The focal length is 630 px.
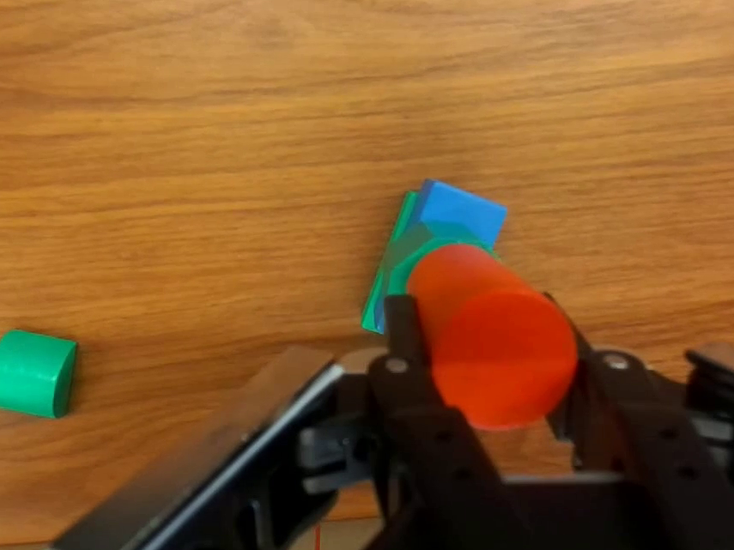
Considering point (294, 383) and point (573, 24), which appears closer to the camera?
point (294, 383)

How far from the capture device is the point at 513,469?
290 millimetres

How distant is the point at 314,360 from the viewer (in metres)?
0.124

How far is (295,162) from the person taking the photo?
26.0cm

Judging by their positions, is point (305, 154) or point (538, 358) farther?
point (305, 154)

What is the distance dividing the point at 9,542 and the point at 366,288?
20.5 centimetres

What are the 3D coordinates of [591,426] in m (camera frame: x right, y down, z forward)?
(0.043, 0.029, 0.121)

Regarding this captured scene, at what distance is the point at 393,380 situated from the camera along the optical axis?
121mm

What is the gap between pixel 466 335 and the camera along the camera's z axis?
0.133 meters

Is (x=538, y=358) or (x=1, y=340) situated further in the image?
(x=1, y=340)

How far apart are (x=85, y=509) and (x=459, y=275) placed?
23.1 centimetres

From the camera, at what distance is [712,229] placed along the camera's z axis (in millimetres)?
266

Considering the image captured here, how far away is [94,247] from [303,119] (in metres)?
0.104

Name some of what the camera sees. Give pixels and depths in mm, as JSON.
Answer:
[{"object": "blue block", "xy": [460, 213], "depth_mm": 235}]

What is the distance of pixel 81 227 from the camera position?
10.46 inches

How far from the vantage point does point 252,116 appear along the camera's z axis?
257 millimetres

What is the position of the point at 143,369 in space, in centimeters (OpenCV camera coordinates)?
(-9.8, 4.2, 27.8)

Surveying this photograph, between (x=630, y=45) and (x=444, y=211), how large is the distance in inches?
4.10
